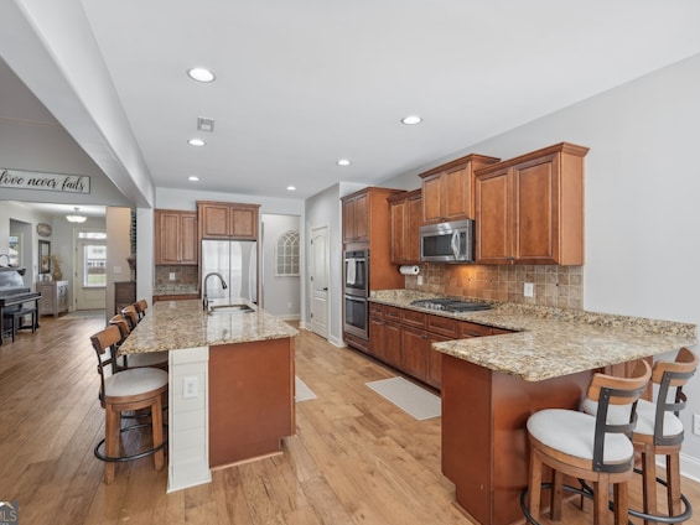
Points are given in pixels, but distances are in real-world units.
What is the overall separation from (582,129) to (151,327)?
12.3 ft

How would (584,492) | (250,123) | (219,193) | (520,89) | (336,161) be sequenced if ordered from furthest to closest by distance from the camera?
(219,193) > (336,161) > (250,123) > (520,89) > (584,492)

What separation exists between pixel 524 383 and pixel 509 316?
1439 mm

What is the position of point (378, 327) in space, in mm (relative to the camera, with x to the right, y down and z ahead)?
(366, 859, 4492)

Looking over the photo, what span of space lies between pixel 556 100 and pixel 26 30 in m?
3.29

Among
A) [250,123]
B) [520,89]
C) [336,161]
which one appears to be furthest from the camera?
[336,161]

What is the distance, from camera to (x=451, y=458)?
192 centimetres

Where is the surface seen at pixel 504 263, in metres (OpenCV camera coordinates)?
(1.38, 0.01, 3.11)

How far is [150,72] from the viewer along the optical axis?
2236mm

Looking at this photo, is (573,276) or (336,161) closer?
(573,276)

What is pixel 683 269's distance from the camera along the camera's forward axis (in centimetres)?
229

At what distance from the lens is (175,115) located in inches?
114

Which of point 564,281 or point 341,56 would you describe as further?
point 564,281

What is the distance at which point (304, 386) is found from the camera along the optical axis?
3.69 m

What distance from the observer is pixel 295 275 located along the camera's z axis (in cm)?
797

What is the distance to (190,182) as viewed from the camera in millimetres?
5289

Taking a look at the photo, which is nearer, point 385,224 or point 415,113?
point 415,113

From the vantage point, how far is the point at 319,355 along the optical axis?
489 centimetres

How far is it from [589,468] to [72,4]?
300cm

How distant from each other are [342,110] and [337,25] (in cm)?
105

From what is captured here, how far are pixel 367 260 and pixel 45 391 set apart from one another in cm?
395

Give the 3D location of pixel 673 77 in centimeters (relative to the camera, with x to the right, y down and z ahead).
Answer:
(213, -122, 234)

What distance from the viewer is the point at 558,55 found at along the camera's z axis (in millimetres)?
2179
